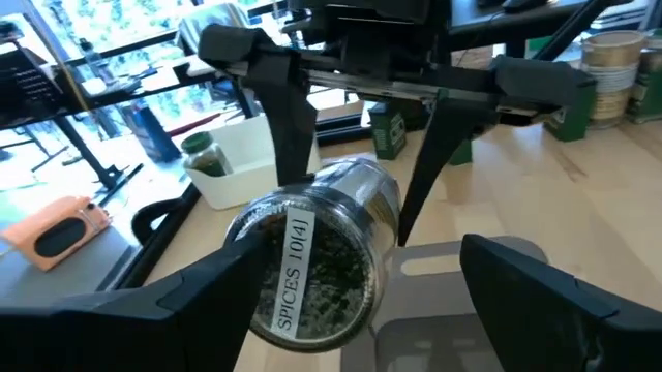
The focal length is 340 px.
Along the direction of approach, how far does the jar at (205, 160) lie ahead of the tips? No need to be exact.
approx. 0.35 meters
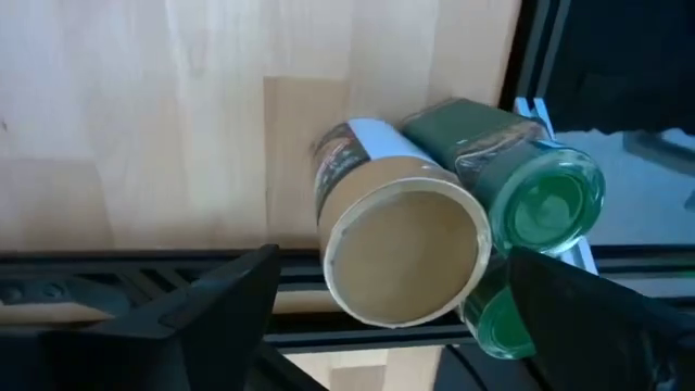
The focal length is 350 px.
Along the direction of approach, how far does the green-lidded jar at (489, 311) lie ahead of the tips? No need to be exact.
approx. 0.02 meters
